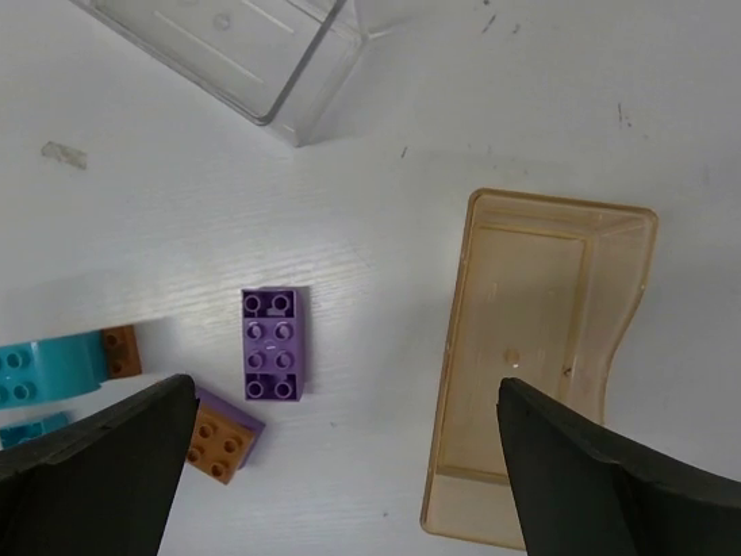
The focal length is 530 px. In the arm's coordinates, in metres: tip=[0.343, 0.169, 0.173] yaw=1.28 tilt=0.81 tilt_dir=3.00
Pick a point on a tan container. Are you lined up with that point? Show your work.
Tan container: pixel (552, 269)
Where the gripper would land if it went straight down: (398, 334)
Error right in the picture ≈ 0.084 m
Error up in the picture ≈ 0.038 m
Picture right, in the arm's axes = (cos(yaw), sin(yaw)) = (cos(1.28), sin(1.28)) = (0.287, 0.958)
Picture up, in the arm's axes = (-sin(yaw), cos(yaw)) = (-0.958, 0.287)
Move = error right × picture right + error up × picture up = 0.084 × (0.287, 0.958) + 0.038 × (-0.958, 0.287) = (-0.012, 0.091) m
New position = tip + move = (0.343, 0.169) + (-0.012, 0.091) = (0.331, 0.260) m
Distance to move = √((-0.012)² + 0.091²) = 0.092 m
Lined up (within 0.02 m)? 0.092 ≥ 0.02, so no
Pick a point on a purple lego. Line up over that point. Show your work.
Purple lego: pixel (273, 311)
Where the gripper would land if it went straight down: (398, 334)
Error right in the picture ≈ -0.069 m
Error up in the picture ≈ 0.013 m
Picture right, in the arm's axes = (cos(yaw), sin(yaw)) = (cos(1.28), sin(1.28)) = (0.287, 0.958)
Picture up, in the arm's axes = (-sin(yaw), cos(yaw)) = (-0.958, 0.287)
Move = error right × picture right + error up × picture up = -0.069 × (0.287, 0.958) + 0.013 × (-0.958, 0.287) = (-0.032, -0.062) m
New position = tip + move = (0.343, 0.169) + (-0.032, -0.062) = (0.311, 0.107) m
Distance to move = √((-0.032)² + (-0.062)²) = 0.070 m
Already lined up (within 0.02 m)? 0.070 ≥ 0.02, so no
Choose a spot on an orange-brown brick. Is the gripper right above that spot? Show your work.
Orange-brown brick: pixel (119, 338)
Where the gripper would land if it went straight down: (398, 334)
Error right in the picture ≈ -0.164 m
Error up in the picture ≈ -0.004 m
Picture right, in the arm's axes = (cos(yaw), sin(yaw)) = (cos(1.28), sin(1.28)) = (0.287, 0.958)
Picture up, in the arm's axes = (-sin(yaw), cos(yaw)) = (-0.958, 0.287)
Move = error right × picture right + error up × picture up = -0.164 × (0.287, 0.958) + (-0.004) × (-0.958, 0.287) = (-0.043, -0.158) m
New position = tip + move = (0.343, 0.169) + (-0.043, -0.158) = (0.300, 0.011) m
Distance to move = √((-0.043)² + (-0.158)²) = 0.164 m
Lined up (within 0.02 m)? 0.164 ≥ 0.02, so no
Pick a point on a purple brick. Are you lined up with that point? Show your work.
Purple brick: pixel (212, 402)
Where the gripper would land if it went straight down: (398, 334)
Error right in the picture ≈ -0.108 m
Error up in the picture ≈ -0.041 m
Picture right, in the arm's axes = (cos(yaw), sin(yaw)) = (cos(1.28), sin(1.28)) = (0.287, 0.958)
Picture up, in the arm's axes = (-sin(yaw), cos(yaw)) = (-0.958, 0.287)
Move = error right × picture right + error up × picture up = -0.108 × (0.287, 0.958) + (-0.041) × (-0.958, 0.287) = (0.008, -0.115) m
New position = tip + move = (0.343, 0.169) + (0.008, -0.115) = (0.351, 0.054) m
Distance to move = √(0.008² + (-0.115)²) = 0.115 m
Lined up (within 0.02 m)? 0.115 ≥ 0.02, so no
